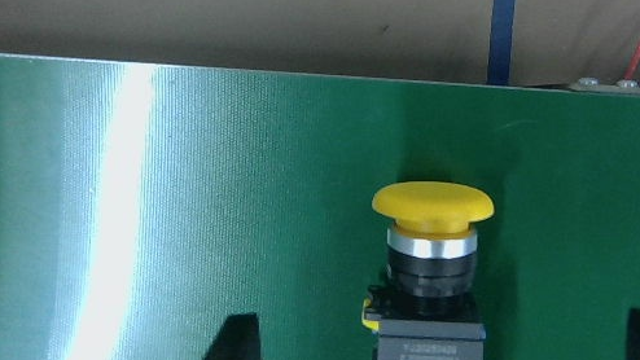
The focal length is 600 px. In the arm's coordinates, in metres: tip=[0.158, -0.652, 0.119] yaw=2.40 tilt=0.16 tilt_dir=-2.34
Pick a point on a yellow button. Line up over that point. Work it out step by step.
Yellow button: pixel (428, 209)
Spot straight below the gripper: (432, 293)
Offset right in the picture ~ -0.001 m
Offset up in the picture ~ 0.026 m
Picture right, in the arm's axes = (cos(yaw), sin(yaw)) = (cos(2.40), sin(2.40)) = (-0.737, 0.675)
Picture up, in the arm's axes = (-sin(yaw), cos(yaw)) = (-0.675, -0.737)
Move = offset right * picture right + offset up * picture up = -0.001 * (-0.737, 0.675) + 0.026 * (-0.675, -0.737) = (-0.017, -0.020) m
New position = tip + move = (0.158, -0.652) + (-0.017, -0.020) = (0.141, -0.672) m
Length of the move = sqrt((-0.017)**2 + (-0.020)**2) = 0.026 m
Lined up to begin with (within 0.02 m)? 0.026 >= 0.02, so no
